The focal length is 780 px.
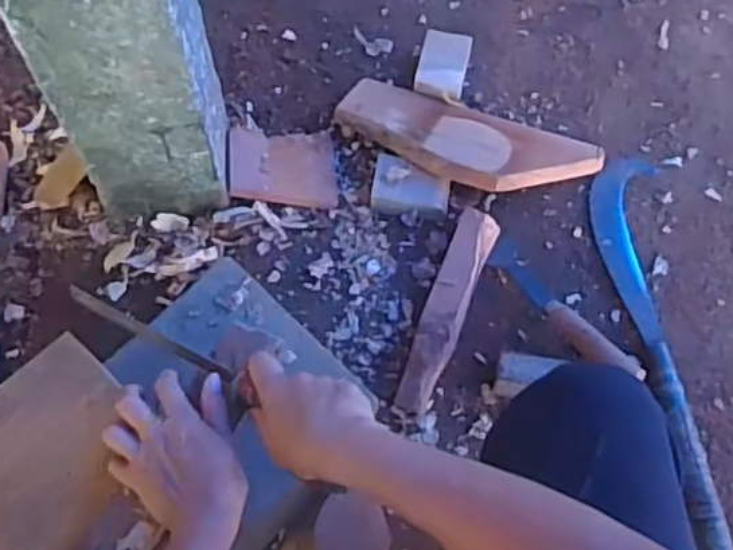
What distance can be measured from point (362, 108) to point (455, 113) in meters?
0.13

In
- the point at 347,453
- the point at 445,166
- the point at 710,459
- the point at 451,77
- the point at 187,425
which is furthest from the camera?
the point at 451,77

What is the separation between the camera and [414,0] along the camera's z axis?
1224 mm

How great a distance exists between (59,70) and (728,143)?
2.880 ft

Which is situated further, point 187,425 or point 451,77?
point 451,77

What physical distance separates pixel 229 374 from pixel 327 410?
0.13 metres

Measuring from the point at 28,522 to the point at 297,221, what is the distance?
50.8 cm

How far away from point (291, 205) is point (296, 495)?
0.38m

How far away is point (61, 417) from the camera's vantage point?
0.70 meters

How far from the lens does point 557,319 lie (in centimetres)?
94.6

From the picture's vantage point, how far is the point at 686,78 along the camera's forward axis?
1152 mm

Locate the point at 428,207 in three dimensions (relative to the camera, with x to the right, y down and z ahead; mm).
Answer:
(81, -88, 1027)

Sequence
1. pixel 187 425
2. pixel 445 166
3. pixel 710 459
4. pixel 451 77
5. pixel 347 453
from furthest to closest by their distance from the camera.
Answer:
pixel 451 77 > pixel 445 166 > pixel 710 459 > pixel 187 425 > pixel 347 453

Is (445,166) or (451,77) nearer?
(445,166)

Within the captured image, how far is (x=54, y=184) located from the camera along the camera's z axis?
105.4 centimetres

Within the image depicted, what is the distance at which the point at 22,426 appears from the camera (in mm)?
697

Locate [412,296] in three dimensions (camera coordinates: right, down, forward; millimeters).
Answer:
(58, 28, 993)

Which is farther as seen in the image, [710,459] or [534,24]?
[534,24]

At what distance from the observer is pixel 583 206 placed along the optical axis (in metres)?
1.06

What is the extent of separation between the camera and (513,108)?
112.7 cm

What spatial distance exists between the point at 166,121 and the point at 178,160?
0.07 m

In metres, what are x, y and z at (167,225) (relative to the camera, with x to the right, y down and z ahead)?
(-0.258, -0.064, 1.006)

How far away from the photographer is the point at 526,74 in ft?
3.79
